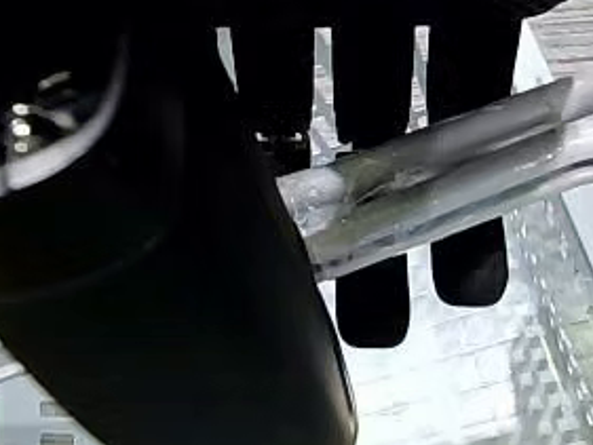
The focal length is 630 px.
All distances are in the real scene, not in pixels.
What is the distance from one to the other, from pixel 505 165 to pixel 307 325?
0.04m

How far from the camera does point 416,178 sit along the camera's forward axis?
0.10 m

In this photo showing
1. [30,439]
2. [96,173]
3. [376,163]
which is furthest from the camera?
[30,439]

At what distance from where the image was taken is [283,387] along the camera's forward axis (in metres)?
0.09

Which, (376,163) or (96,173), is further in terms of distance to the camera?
(376,163)

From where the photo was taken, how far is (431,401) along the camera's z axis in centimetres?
41.2

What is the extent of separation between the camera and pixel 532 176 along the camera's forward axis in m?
0.10

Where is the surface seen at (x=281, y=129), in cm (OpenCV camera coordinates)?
(-0.3, -1.7, 11.3)

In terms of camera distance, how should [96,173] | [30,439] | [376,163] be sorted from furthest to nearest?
1. [30,439]
2. [376,163]
3. [96,173]

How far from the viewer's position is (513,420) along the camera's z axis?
1.297 feet

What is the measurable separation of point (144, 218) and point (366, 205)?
48mm

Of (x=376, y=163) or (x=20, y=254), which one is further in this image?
(x=376, y=163)

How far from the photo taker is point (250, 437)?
3.53 inches

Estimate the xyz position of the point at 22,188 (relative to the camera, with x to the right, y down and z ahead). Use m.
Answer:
(-0.023, -0.003, 0.056)

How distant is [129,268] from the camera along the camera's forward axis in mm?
64

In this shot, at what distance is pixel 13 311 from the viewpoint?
0.211ft

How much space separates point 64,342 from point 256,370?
0.92 inches

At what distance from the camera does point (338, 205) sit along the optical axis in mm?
101

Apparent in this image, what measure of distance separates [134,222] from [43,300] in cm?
1.2

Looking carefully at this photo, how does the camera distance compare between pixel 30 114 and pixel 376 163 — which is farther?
pixel 376 163

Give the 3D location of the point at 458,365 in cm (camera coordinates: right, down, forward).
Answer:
(10.8, 9.5, 41.9)

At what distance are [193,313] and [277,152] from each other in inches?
1.98
